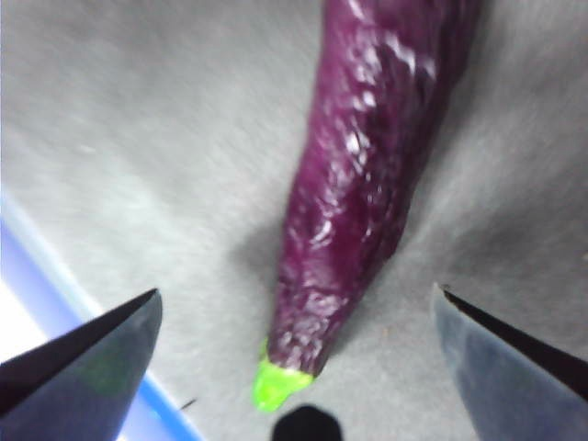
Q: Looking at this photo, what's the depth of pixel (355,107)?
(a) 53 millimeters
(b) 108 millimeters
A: b
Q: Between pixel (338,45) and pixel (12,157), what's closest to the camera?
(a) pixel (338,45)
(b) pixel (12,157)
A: a
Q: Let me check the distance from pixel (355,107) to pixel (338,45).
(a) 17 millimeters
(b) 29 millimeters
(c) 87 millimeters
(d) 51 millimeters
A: a
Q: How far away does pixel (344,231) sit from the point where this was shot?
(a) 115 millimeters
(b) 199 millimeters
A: a
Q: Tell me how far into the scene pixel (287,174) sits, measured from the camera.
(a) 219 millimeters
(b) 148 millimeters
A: b
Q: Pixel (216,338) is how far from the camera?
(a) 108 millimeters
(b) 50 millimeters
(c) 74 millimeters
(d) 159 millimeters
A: d
